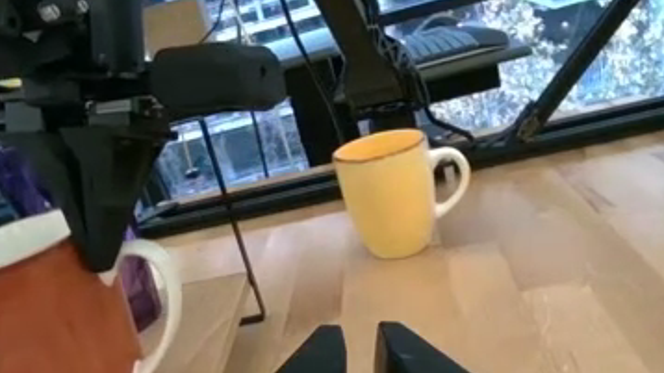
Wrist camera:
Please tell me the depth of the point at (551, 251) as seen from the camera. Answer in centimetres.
About 49.3 cm from the camera.

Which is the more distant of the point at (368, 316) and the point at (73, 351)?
I think the point at (368, 316).

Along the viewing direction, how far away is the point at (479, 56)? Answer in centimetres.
Depth: 102.1 cm.

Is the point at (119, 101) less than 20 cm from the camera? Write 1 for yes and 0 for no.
0

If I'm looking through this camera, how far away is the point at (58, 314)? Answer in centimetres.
About 29.8 cm from the camera.

